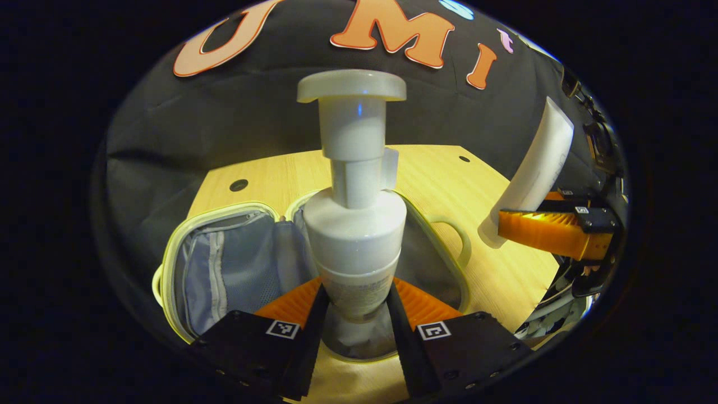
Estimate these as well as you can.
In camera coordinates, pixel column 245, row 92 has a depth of 282 mm.
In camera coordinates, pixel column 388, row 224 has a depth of 75 mm.
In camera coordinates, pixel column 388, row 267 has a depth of 88 mm.
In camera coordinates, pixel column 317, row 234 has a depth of 75 mm.
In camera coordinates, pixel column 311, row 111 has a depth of 417 mm.
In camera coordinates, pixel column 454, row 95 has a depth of 486 mm.
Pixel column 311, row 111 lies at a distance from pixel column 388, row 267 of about 485 mm.
